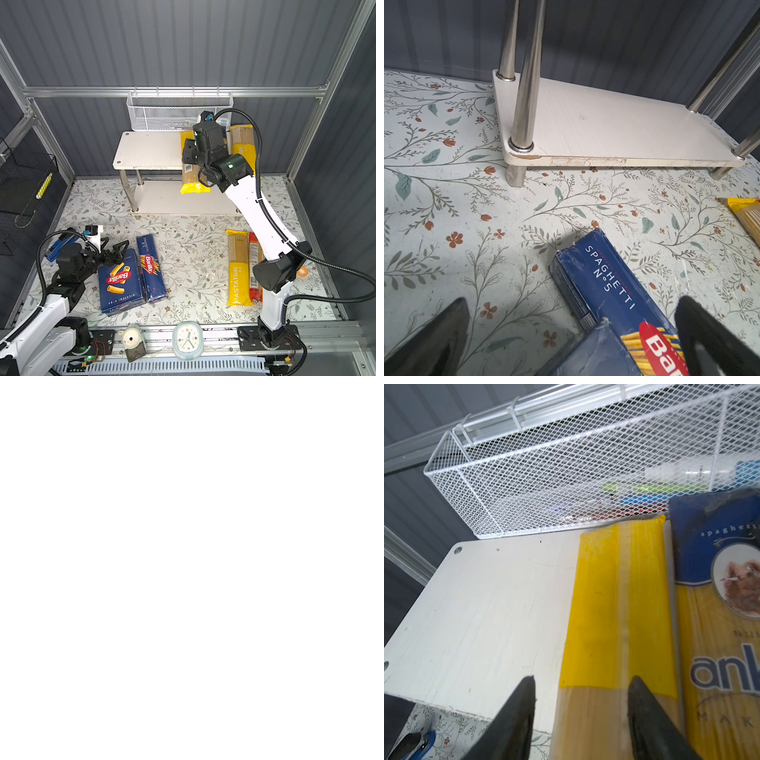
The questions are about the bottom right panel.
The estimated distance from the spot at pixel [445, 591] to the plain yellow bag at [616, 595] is 23.5 centimeters.
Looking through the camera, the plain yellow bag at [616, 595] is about 16.3 centimeters away.
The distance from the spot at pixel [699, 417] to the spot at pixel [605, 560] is 13.0 centimeters.
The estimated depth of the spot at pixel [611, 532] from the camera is 20.5 centimeters.
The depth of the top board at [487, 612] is 24.0 centimeters.
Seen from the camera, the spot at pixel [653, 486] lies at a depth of 21.8 centimeters.
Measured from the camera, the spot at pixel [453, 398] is 31.1 centimeters away.
